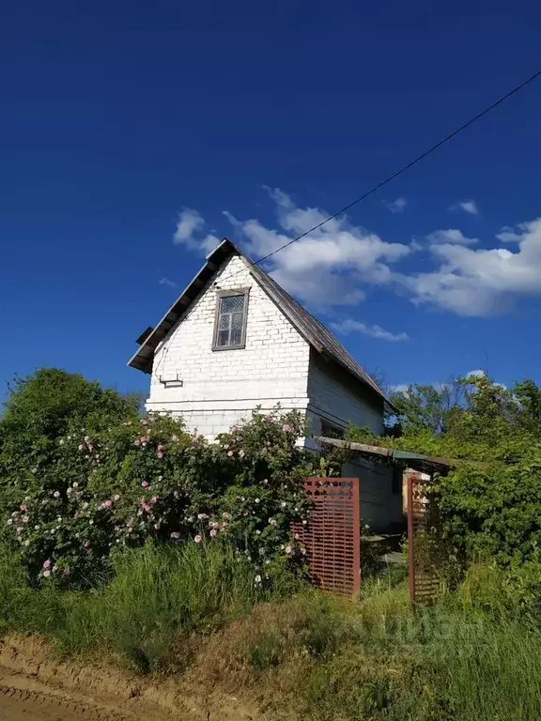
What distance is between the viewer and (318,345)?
12.6 meters

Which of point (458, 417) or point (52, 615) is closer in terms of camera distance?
point (52, 615)

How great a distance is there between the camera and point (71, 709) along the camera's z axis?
213 inches

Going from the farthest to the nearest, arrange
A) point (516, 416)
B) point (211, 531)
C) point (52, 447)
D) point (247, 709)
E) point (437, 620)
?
point (516, 416) > point (52, 447) > point (211, 531) > point (437, 620) > point (247, 709)

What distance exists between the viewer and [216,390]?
13.7 meters

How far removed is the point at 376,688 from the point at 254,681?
1.15 meters

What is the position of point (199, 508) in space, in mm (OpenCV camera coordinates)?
(-979, 2041, 7766)

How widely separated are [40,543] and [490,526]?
6.11 m

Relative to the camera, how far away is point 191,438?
325 inches

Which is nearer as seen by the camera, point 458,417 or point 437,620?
point 437,620

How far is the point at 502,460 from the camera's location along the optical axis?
25.3 feet

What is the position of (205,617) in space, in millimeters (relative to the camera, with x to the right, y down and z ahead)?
(-714, 2810, 6156)

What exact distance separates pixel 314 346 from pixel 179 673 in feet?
26.8

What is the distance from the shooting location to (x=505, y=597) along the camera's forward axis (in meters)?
5.88

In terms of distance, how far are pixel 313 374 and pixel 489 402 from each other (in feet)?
29.0

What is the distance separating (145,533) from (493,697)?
4.86 metres

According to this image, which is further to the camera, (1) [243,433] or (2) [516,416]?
(2) [516,416]

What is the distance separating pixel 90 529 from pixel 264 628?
344 cm

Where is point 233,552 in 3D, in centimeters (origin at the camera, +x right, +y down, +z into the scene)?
(-48, 250, 732)

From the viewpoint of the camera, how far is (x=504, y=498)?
6.51 metres

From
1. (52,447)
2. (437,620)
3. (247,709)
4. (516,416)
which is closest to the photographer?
(247,709)

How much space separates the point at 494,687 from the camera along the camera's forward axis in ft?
14.5

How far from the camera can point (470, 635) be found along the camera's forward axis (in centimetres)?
526
